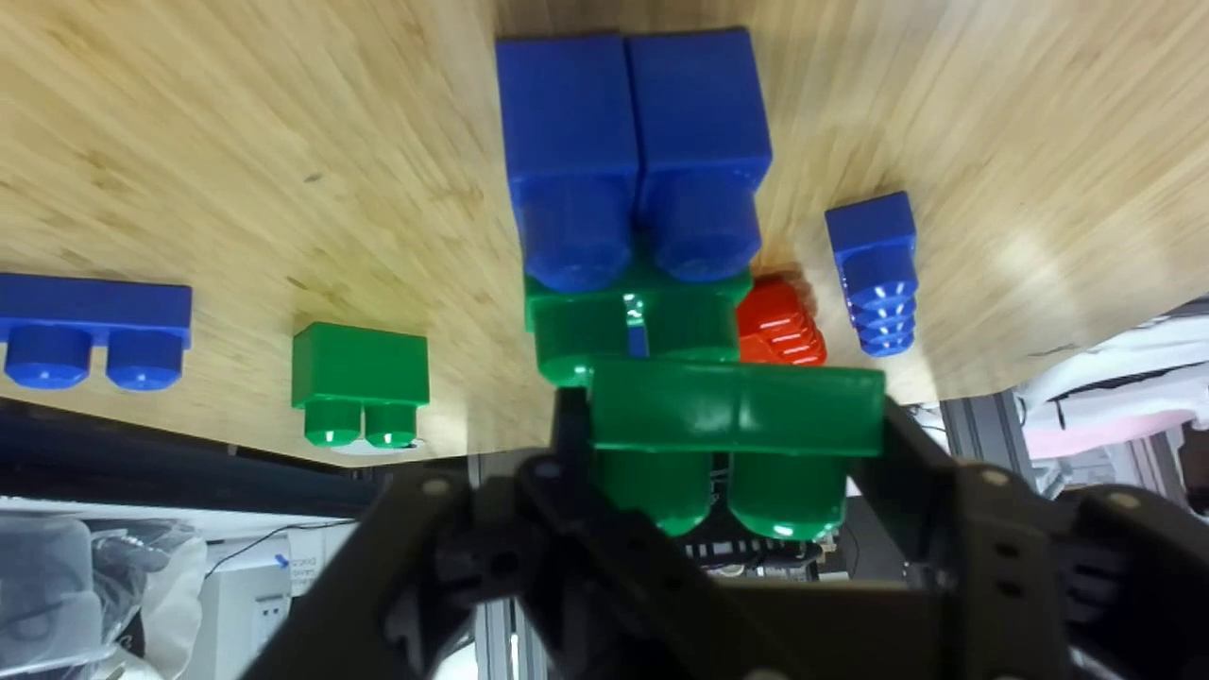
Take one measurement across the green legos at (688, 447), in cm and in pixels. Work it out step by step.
Actual size ~ 5.6 cm
Opposite edges: (593, 443), (864, 456)
Size in the image = sqrt((864 - 593)**2 + (456 - 443)**2) = 271 px
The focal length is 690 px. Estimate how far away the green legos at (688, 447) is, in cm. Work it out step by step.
Distance = focal length * actual size / size in the image = 690 * 5.6 / 271 = 14.3 cm
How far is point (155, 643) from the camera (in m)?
0.906
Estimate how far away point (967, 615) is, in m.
0.080
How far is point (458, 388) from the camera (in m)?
0.503
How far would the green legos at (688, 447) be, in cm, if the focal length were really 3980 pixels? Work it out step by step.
Distance = focal length * actual size / size in the image = 3980 * 5.6 / 271 = 82.2 cm
